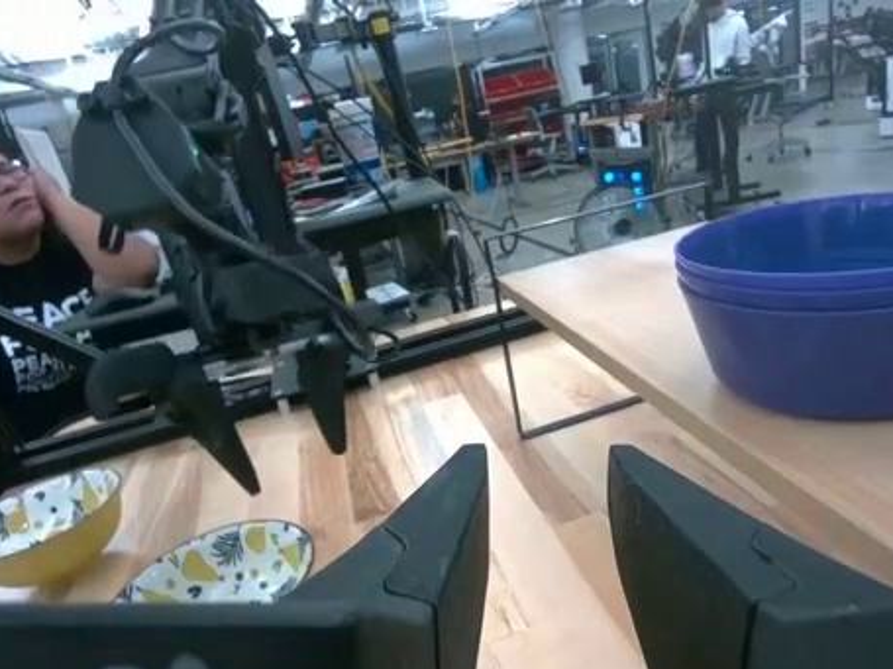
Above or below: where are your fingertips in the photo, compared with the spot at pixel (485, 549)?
above

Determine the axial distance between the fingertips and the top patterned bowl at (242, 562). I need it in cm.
25.1

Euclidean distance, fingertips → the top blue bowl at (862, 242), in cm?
24.0

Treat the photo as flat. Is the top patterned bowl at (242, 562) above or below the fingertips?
below

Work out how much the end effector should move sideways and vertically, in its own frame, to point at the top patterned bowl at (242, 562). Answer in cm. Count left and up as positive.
[17.4, -22.0]

